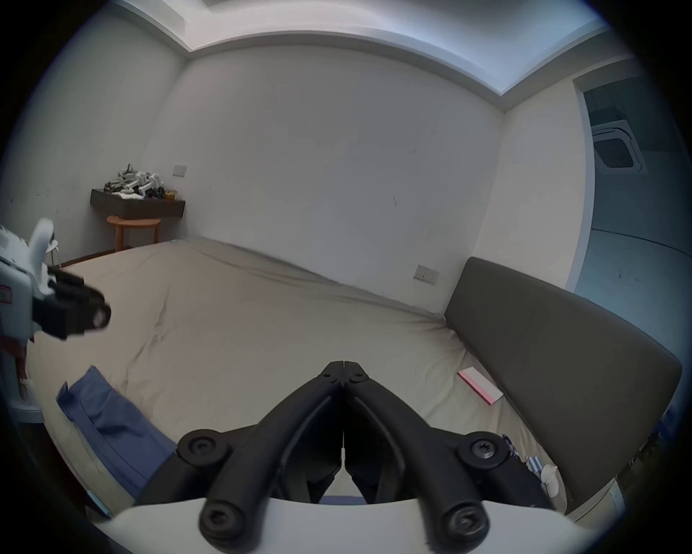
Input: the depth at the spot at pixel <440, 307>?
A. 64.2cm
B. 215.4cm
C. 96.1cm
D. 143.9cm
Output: D
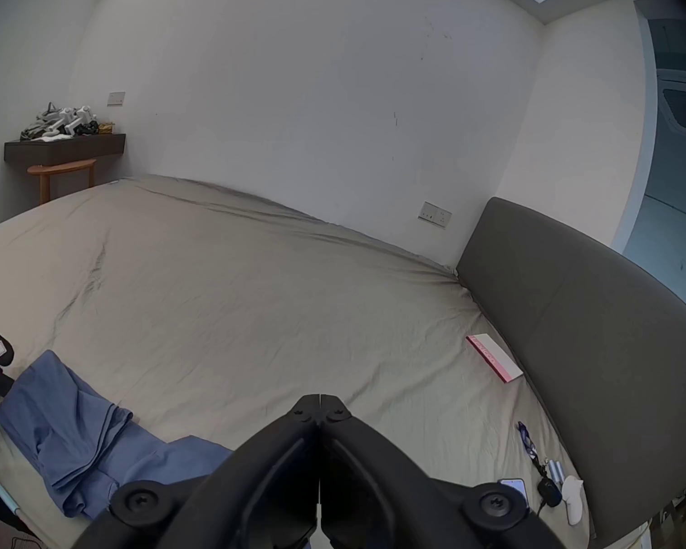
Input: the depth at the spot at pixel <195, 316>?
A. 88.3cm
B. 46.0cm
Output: B
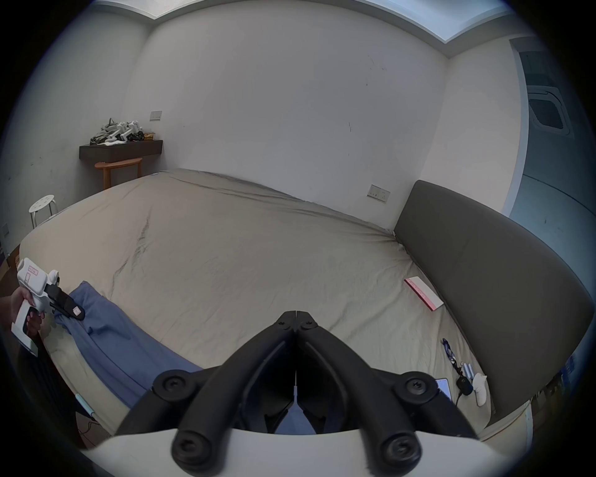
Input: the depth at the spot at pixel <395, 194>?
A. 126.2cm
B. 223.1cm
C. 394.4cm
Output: A
